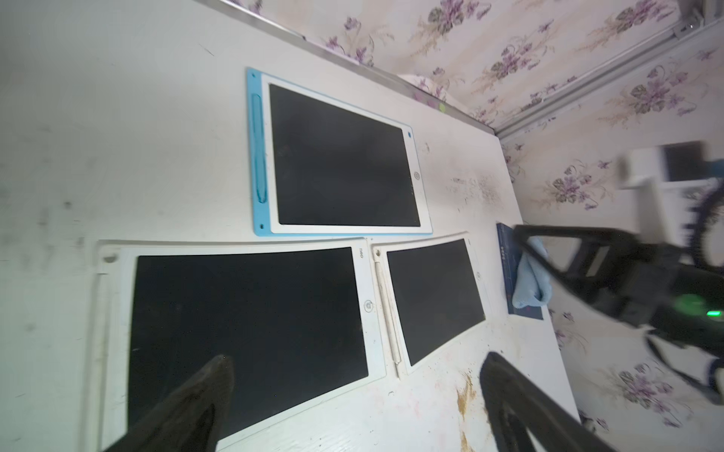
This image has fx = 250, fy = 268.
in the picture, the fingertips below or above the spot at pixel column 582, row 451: above
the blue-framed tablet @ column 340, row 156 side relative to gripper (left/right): left
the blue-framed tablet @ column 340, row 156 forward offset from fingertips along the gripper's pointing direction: 28.5 cm
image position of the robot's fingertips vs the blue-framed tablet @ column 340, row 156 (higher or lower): lower
